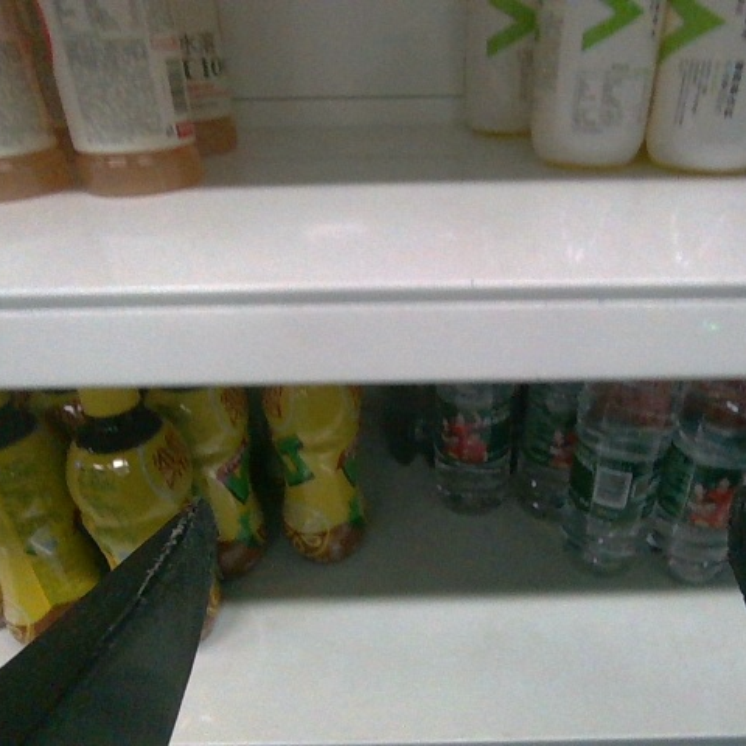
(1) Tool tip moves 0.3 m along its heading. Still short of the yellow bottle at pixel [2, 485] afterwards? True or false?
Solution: false
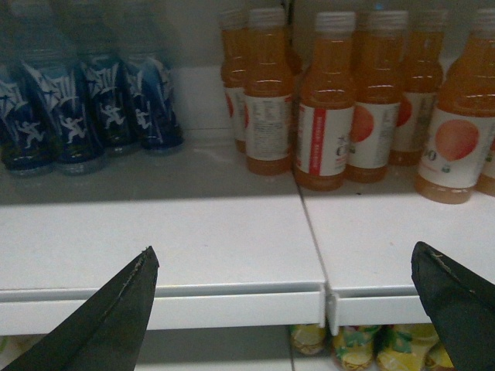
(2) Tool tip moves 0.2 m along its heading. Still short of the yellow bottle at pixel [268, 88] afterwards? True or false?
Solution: true
